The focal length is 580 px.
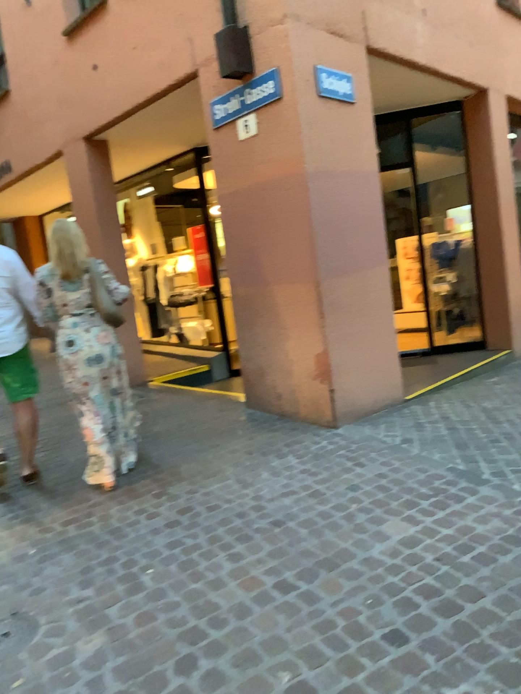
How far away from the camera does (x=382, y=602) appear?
210cm

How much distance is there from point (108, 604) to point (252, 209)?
2.92 metres

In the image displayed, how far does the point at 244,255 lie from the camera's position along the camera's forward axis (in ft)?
14.6

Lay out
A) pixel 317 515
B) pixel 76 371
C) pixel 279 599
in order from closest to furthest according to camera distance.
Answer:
pixel 279 599 < pixel 317 515 < pixel 76 371

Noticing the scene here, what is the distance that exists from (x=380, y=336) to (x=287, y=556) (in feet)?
8.59

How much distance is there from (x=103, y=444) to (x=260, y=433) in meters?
1.18

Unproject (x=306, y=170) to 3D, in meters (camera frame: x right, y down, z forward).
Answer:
(0.34, -1.21, 4.15)

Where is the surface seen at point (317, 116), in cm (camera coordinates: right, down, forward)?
(43, -166, 431)

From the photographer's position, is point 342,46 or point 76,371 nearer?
point 76,371

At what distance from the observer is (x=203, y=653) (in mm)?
1952

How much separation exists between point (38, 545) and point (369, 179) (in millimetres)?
3484

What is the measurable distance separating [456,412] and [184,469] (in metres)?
2.07

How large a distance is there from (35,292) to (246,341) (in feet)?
5.48

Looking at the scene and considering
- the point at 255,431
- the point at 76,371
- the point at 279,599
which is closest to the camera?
the point at 279,599

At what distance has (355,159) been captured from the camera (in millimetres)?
4523

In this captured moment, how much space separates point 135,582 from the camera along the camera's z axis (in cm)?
241

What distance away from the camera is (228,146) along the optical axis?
4.37 metres

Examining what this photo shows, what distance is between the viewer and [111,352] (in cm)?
364

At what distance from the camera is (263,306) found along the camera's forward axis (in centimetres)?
442

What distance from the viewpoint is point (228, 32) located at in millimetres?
4062

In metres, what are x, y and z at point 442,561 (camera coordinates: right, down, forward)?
(0.73, 0.89, 2.31)

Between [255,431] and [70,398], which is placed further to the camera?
[255,431]

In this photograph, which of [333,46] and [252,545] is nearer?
[252,545]
